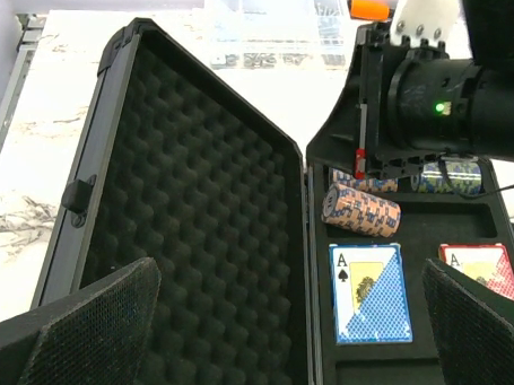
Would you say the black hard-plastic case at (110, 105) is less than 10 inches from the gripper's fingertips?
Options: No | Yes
Yes
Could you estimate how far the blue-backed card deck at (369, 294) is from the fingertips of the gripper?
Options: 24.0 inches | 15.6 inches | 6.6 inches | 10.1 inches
10.1 inches
